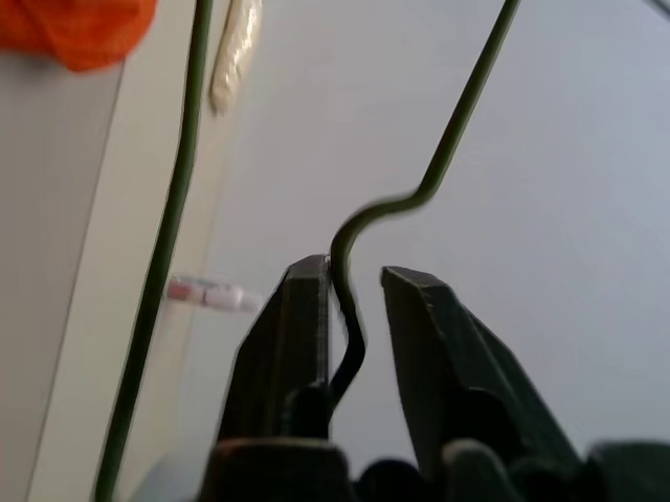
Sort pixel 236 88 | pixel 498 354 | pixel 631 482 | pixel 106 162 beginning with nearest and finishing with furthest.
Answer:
pixel 631 482 → pixel 498 354 → pixel 106 162 → pixel 236 88

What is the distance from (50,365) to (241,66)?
0.39m

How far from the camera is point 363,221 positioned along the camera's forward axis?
0.350 ft

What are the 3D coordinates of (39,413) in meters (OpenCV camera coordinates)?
(-0.214, 0.120, 0.297)

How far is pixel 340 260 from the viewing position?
9.7cm

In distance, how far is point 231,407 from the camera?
0.06m

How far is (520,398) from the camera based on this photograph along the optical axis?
0.06m

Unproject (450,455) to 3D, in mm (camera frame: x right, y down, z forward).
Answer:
(16, 28, 55)

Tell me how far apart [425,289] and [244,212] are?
61.2cm

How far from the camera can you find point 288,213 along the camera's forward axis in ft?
2.19

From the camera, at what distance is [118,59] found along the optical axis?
0.24 metres

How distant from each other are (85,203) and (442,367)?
0.29 m

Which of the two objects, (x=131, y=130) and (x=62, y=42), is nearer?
(x=62, y=42)

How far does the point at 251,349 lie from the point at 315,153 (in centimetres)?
61.9

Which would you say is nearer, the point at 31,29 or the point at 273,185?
the point at 31,29

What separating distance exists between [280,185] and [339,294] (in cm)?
58.6

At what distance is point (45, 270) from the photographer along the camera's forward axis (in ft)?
0.90

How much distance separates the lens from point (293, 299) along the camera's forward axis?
0.07 m

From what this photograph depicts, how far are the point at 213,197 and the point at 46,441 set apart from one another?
0.37 metres

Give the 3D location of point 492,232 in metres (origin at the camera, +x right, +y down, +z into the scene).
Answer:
(0.267, -0.028, 0.683)

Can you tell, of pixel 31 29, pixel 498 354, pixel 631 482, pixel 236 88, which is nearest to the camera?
pixel 631 482

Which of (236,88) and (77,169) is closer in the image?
(77,169)

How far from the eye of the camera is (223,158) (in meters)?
0.60
